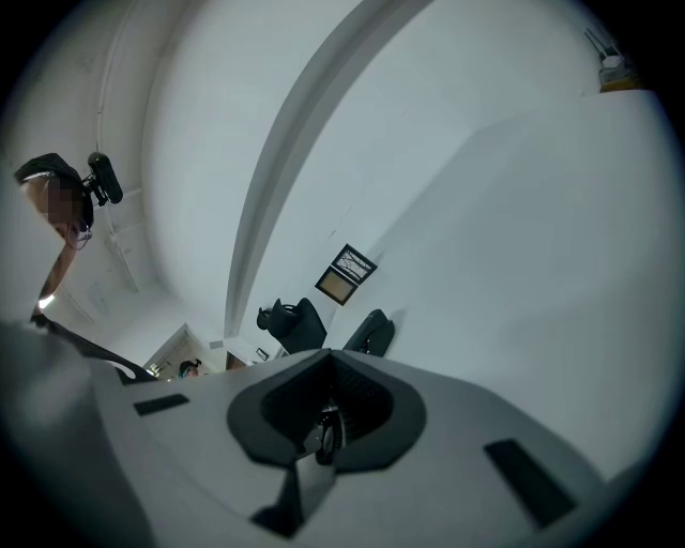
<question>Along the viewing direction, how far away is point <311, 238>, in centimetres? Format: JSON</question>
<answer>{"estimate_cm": 90.6}</answer>
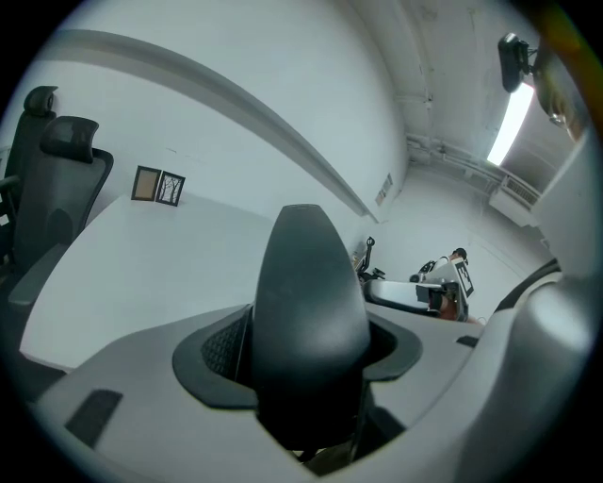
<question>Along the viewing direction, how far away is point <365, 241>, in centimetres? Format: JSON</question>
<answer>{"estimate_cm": 269.7}</answer>
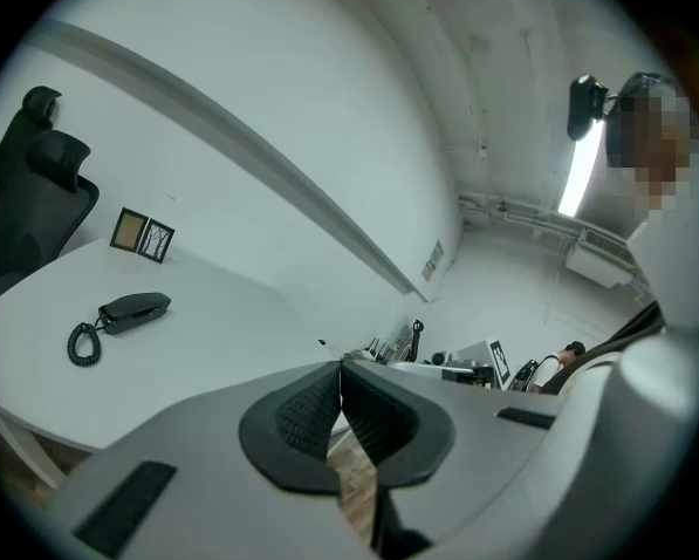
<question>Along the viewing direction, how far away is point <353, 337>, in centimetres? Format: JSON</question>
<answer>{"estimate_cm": 193.6}</answer>
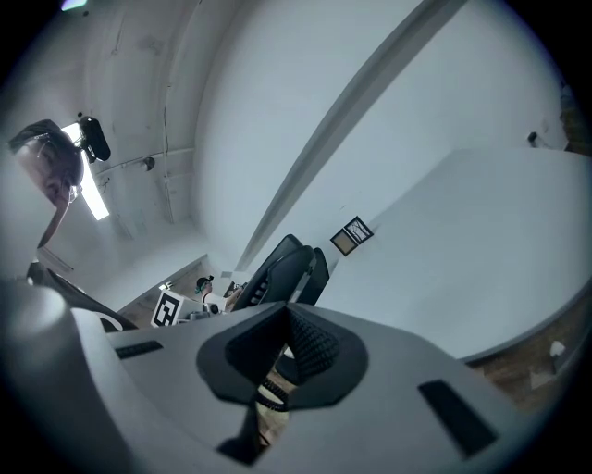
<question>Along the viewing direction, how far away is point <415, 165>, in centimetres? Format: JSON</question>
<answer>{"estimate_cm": 63.7}</answer>
